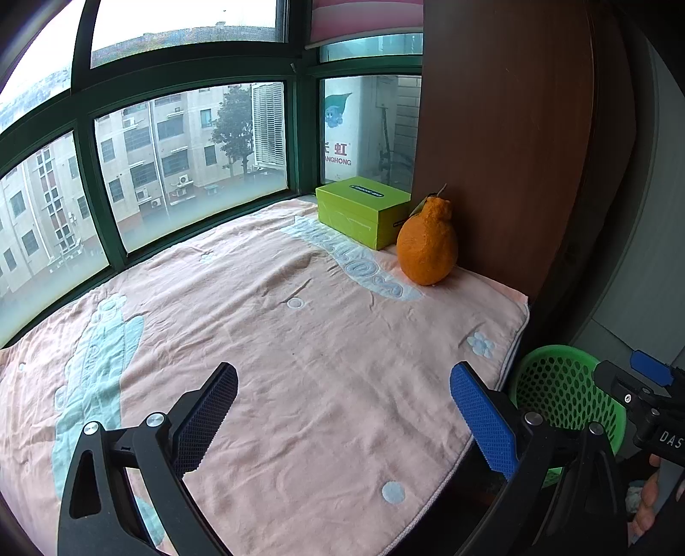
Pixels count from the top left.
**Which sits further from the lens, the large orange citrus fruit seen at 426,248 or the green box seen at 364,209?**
The green box.

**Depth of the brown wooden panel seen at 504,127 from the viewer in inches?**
11.5 inches.

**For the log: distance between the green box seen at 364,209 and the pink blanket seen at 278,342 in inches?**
12.2 inches.

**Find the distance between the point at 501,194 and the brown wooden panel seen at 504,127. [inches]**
4.5 inches.

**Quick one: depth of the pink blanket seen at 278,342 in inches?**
13.7 inches.

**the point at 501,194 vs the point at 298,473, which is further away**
The point at 501,194.

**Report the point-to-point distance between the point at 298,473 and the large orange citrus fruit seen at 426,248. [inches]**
13.9 inches.

